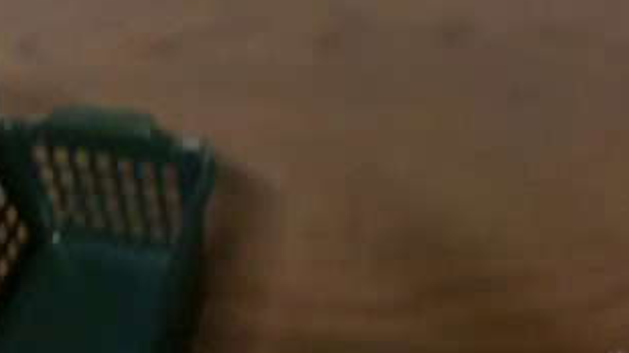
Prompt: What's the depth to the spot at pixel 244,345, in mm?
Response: 340 mm.

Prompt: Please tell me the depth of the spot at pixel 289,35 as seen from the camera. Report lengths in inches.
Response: 20.3 in.

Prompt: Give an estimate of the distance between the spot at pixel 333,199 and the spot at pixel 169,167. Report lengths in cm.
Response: 11.5 cm.

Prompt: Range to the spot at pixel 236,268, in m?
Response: 0.372 m.

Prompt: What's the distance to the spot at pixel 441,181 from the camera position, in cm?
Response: 42.1 cm.

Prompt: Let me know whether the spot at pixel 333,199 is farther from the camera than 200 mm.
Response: Yes.

